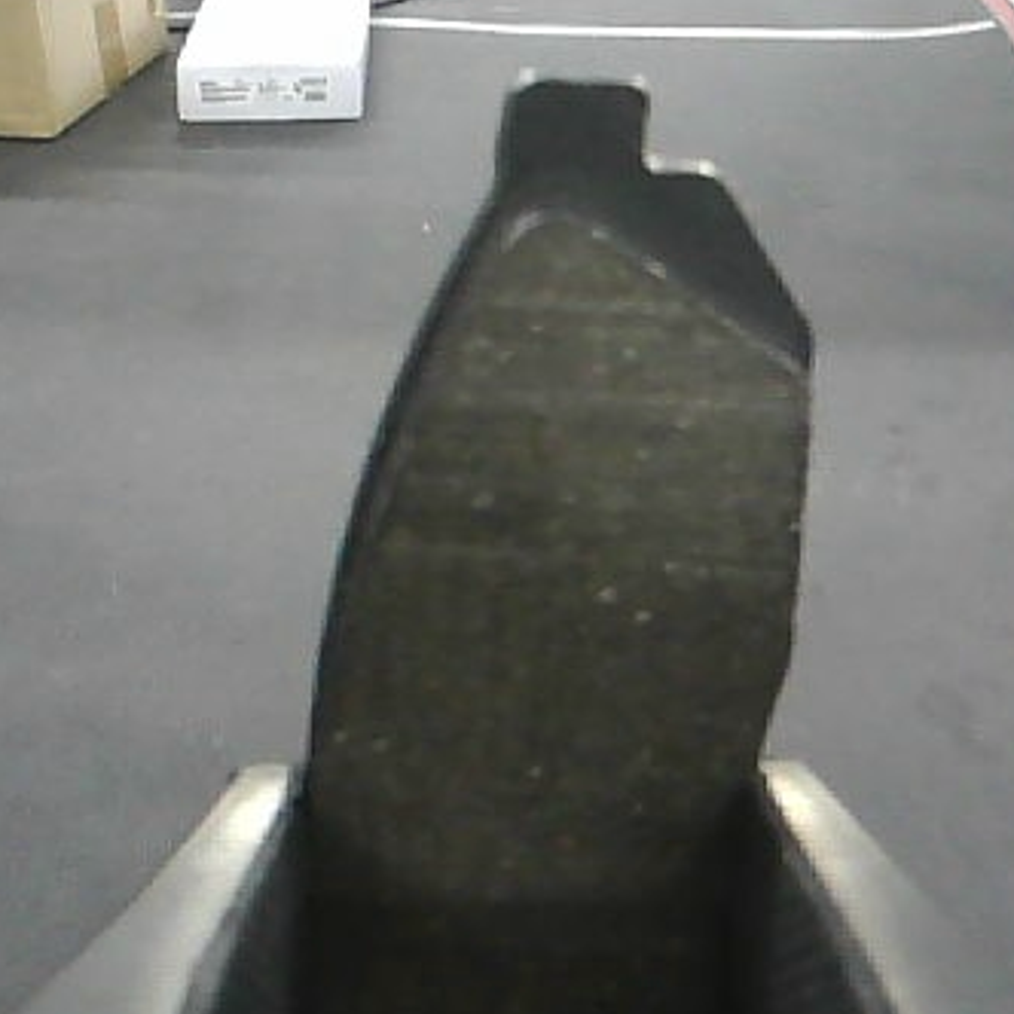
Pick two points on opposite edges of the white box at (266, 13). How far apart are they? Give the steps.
Real span ~ 13.6 cm
Edge pixels: (200, 13), (368, 13)
Apparent span = 368 - 200 = 168 px
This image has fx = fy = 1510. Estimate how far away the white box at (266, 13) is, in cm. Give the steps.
Distance = focal length * real span / apparent span = 1510 * 13.6 / 168 = 122.2 cm
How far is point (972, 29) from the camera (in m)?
1.34
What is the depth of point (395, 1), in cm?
145.5
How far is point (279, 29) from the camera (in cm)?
120.0
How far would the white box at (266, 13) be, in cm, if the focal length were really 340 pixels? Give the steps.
Distance = focal length * real span / apparent span = 340 * 13.6 / 168 = 27.5 cm
